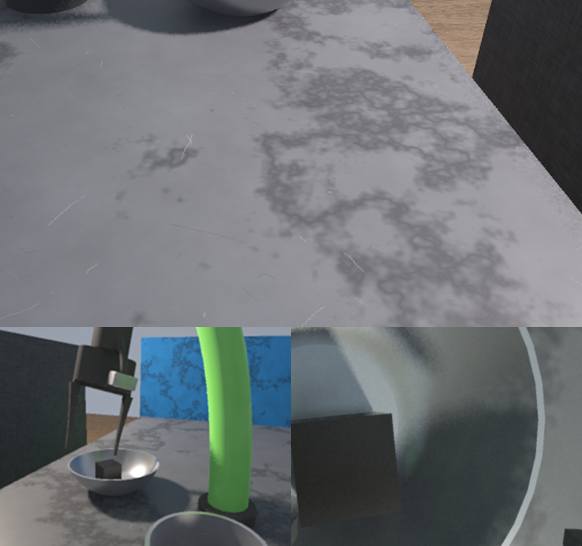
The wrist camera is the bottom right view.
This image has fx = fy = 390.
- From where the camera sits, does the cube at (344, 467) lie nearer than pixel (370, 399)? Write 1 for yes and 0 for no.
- 1
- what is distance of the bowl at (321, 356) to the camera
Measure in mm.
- It's roughly 170mm from the lens.
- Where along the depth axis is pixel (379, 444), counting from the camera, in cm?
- Pixel (379, 444) sits about 14.3cm away.
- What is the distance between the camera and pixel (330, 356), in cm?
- That's 17.2cm.
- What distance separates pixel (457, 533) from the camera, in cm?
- Looks like 16.8cm.
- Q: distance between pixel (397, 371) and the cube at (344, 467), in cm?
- roughly 6.1cm
